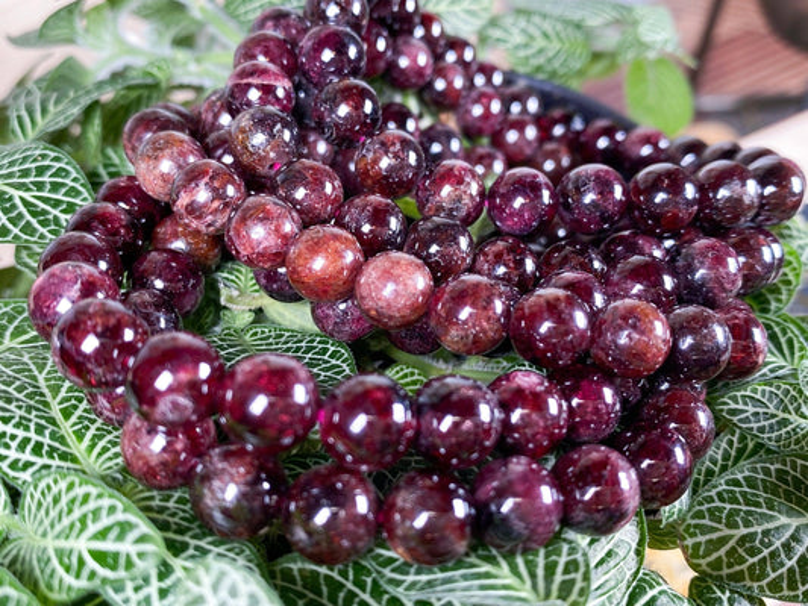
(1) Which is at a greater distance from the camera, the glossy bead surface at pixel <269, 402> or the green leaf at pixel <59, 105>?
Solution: green leaf
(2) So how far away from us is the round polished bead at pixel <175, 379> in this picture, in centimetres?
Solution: 10.0
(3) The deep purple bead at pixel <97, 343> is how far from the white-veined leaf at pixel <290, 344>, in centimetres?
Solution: 2.7
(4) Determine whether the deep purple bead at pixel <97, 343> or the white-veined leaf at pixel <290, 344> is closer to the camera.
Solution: deep purple bead
